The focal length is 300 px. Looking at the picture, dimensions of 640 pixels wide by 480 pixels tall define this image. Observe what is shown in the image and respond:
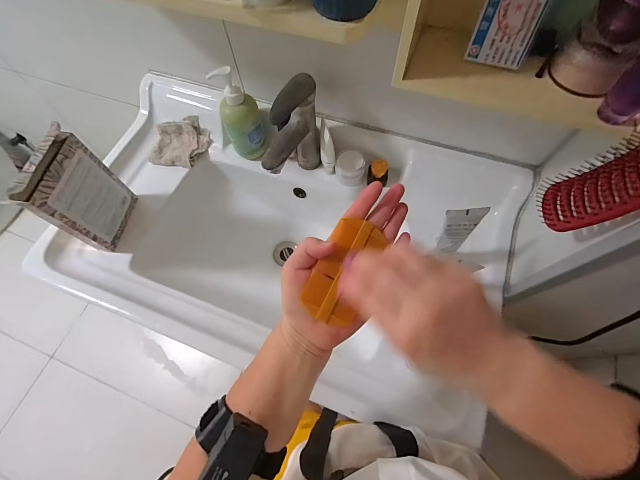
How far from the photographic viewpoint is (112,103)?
102.8cm

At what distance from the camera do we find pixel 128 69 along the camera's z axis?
1024 mm

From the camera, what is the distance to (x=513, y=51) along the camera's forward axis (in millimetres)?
323

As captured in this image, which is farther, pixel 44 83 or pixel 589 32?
pixel 44 83

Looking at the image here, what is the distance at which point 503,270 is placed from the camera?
0.49 metres

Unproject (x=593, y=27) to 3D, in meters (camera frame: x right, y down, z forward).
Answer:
(0.257, -0.200, 0.283)

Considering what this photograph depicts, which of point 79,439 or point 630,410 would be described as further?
point 79,439

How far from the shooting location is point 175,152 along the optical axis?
0.62m

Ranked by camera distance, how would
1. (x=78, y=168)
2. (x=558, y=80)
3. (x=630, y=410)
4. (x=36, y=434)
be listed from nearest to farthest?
(x=630, y=410), (x=558, y=80), (x=78, y=168), (x=36, y=434)

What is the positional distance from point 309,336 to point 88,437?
148.6cm

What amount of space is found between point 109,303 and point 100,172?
222 mm

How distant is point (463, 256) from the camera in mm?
533

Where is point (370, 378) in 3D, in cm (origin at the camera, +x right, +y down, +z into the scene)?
(7.7, 21.2, 46.1)

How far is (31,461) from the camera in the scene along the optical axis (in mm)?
1149

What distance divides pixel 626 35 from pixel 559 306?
0.39m

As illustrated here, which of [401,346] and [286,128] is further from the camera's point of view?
[286,128]

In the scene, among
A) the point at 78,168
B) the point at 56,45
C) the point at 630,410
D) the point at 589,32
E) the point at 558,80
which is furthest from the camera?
the point at 56,45

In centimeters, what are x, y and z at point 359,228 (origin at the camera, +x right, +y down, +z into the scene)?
(3.9, -1.1, 29.6)

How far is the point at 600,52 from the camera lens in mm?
287

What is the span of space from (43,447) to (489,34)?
1.83 meters

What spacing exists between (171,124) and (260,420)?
0.60 meters

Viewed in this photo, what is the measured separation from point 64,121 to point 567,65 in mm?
1249

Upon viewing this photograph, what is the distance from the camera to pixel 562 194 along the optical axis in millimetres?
321
